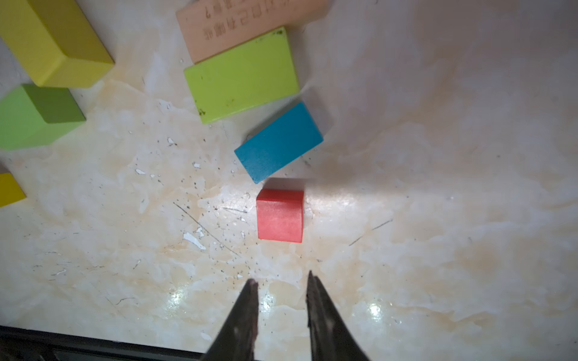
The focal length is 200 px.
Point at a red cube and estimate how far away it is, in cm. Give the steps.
Pixel: (280, 205)
Edge pixels: (257, 215), (303, 216)
Size in the image = √((303 - 257)² + (216 - 215)²) = 46 px
Physical size ≈ 3.0 cm
Distance = focal length × physical size / size in the image = 200 × 3.0 / 46 = 13.0 cm
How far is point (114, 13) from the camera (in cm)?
12.5
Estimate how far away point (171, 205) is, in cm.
16.3
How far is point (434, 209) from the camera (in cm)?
12.9
